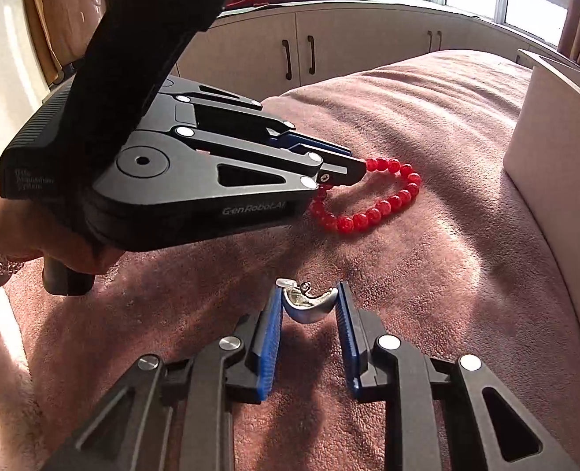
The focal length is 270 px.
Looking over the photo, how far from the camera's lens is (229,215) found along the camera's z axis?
86mm

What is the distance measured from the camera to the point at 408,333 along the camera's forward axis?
0.381ft

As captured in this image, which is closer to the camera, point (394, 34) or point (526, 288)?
point (526, 288)

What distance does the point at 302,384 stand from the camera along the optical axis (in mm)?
112

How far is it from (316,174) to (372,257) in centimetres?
5.8

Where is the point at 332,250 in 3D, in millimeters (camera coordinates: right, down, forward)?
(24, 8, 153)

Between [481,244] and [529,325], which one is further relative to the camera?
[481,244]

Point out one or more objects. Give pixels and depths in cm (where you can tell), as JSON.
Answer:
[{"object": "small silver ring", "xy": [308, 304]}, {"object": "dusty-pink fleece blanket", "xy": [433, 115], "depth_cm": 21.1}]

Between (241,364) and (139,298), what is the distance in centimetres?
10.7

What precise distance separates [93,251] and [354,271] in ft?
0.411

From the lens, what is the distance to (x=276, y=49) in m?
0.636

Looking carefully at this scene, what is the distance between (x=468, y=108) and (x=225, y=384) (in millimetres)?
302

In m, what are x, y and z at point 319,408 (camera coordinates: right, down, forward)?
(0.012, 0.078, 0.104)

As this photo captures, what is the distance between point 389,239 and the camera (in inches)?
5.94

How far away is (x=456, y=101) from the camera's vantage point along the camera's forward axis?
222 millimetres

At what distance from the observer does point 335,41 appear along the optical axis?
0.692 metres

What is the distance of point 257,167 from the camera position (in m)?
0.099

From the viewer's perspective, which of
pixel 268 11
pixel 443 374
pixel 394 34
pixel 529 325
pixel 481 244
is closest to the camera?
pixel 443 374
